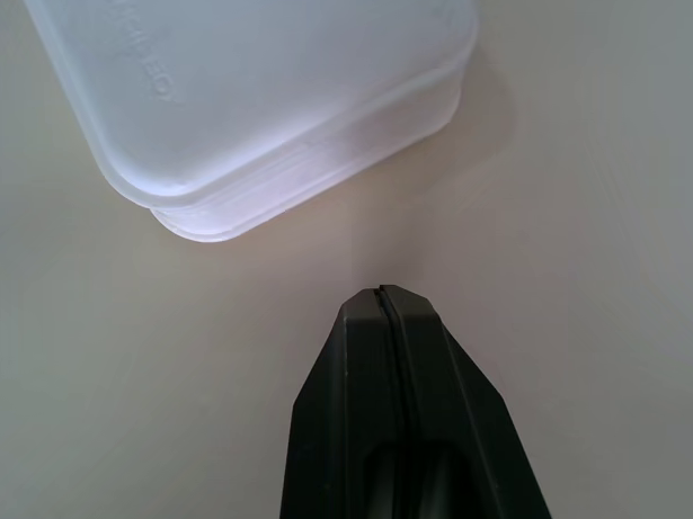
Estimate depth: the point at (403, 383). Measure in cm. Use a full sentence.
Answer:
Along the camera's viewing axis, the point at (403, 383) is 6.2 cm out.
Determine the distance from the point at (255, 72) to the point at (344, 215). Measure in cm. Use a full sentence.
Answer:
The point at (255, 72) and the point at (344, 215) are 3.7 cm apart.
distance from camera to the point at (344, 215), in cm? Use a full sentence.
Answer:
Relative to the camera, the point at (344, 215) sits at a depth of 10.7 cm.
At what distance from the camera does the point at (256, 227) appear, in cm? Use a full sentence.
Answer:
In camera coordinates, the point at (256, 227) has a depth of 10.5 cm.
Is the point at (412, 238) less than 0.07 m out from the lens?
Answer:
no
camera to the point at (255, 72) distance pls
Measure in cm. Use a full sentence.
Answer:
The point at (255, 72) has a depth from the camera of 8.5 cm.
